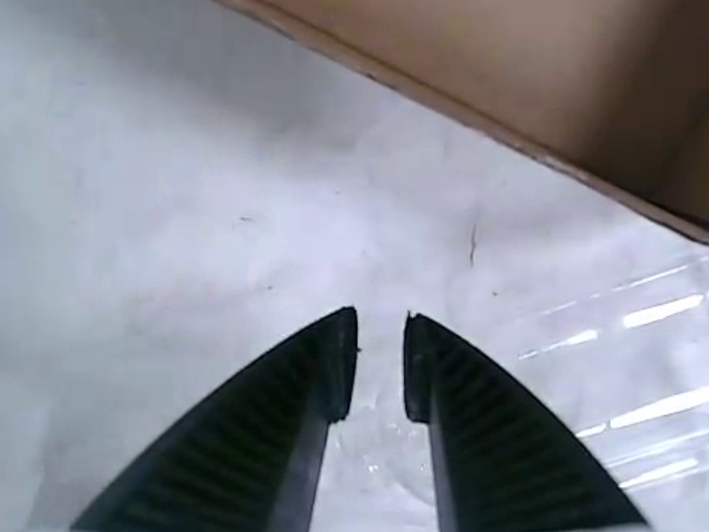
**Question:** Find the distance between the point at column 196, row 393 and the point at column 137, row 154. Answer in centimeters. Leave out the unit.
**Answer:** 6.6

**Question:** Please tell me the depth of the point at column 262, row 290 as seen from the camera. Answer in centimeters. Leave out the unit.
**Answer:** 18.7

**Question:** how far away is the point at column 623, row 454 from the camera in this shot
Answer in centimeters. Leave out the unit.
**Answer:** 18.7

